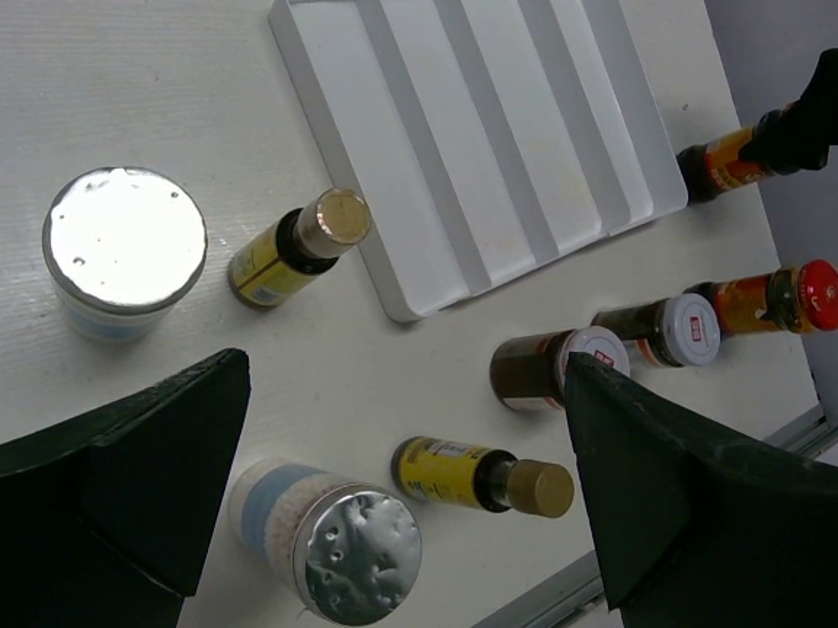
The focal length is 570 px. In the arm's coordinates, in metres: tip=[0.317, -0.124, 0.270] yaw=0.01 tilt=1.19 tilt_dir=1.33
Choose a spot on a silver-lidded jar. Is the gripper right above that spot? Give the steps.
Silver-lidded jar: at (125, 243)
Going straight down, the gripper lands at: (207, 406)
Error right in the picture ~ -0.063 m
Error up in the picture ~ 0.053 m
Picture right, in the arm's axes = (cos(yaw), sin(yaw)) = (cos(0.01), sin(0.01)) = (1.000, 0.010)
Picture up, in the arm's axes = (-sin(yaw), cos(yaw)) = (-0.010, 1.000)
Move = error right * picture right + error up * picture up = -0.063 * (1.000, 0.010) + 0.053 * (-0.010, 1.000) = (-0.064, 0.052) m
Goal = tip + move = (0.317, -0.124) + (-0.064, 0.052) = (0.253, -0.072) m
Length of the move = sqrt((-0.064)**2 + 0.052**2) = 0.082 m
Lined up (within 0.02 m)? 0.082 >= 0.02, so no
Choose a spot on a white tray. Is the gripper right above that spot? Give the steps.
White tray: at (475, 96)
Going straight down, the gripper lands at: (207, 406)
Error right in the picture ~ 0.198 m
Error up in the picture ~ 0.276 m
Picture right, in the arm's axes = (cos(yaw), sin(yaw)) = (cos(0.01), sin(0.01)) = (1.000, 0.010)
Picture up, in the arm's axes = (-sin(yaw), cos(yaw)) = (-0.010, 1.000)
Move = error right * picture right + error up * picture up = 0.198 * (1.000, 0.010) + 0.276 * (-0.010, 1.000) = (0.195, 0.278) m
Goal = tip + move = (0.317, -0.124) + (0.195, 0.278) = (0.512, 0.154) m
Length of the move = sqrt(0.195**2 + 0.278**2) = 0.340 m
Lined up (within 0.02 m)? 0.340 >= 0.02, so no
